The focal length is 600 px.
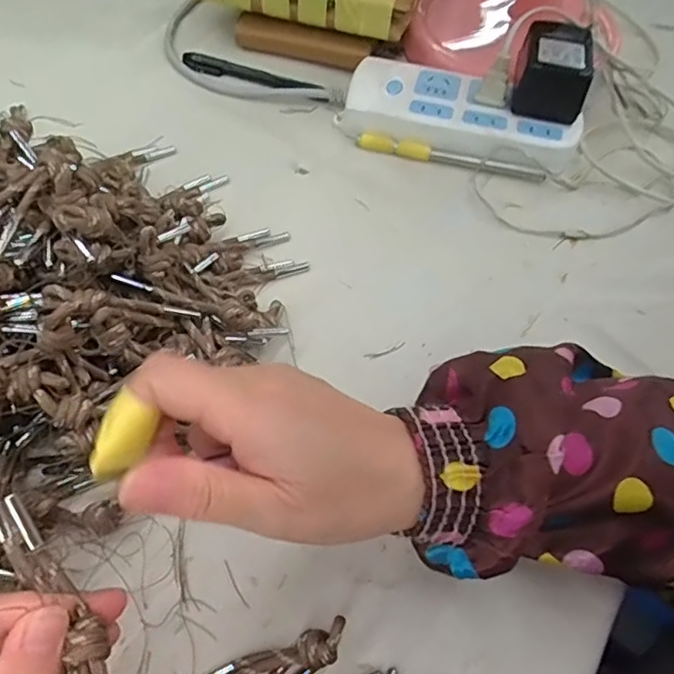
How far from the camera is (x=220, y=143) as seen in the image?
47.9cm

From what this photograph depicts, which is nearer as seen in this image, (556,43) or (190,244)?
(190,244)

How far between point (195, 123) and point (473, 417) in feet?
1.19

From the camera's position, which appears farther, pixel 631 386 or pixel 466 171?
pixel 466 171

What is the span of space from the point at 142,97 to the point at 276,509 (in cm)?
42.2

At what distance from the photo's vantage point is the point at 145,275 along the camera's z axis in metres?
0.34

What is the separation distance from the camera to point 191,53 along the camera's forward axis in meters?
0.53

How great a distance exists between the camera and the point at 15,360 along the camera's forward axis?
28.7 cm

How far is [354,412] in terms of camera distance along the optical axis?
0.779 ft

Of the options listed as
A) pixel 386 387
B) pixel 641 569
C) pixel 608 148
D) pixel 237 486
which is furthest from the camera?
pixel 608 148

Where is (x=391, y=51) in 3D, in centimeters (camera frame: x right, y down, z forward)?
(5.1, -26.7, 55.8)

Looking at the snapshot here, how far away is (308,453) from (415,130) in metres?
0.34

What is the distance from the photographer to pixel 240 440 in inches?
8.24

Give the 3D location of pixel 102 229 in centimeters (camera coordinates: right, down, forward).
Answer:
(-12.4, -5.7, 31.7)

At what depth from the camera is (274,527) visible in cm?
20.9

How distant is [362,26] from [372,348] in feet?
0.95

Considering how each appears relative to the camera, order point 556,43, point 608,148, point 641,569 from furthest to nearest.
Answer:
point 608,148 > point 556,43 > point 641,569

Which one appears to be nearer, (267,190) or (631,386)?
(631,386)

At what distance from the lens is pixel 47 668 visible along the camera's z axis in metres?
0.20

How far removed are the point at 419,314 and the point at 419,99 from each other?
7.57 inches

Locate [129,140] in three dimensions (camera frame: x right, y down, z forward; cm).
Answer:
(-16.8, -15.8, 48.3)

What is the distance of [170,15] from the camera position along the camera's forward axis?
54.6 cm

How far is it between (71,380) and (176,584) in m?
0.12
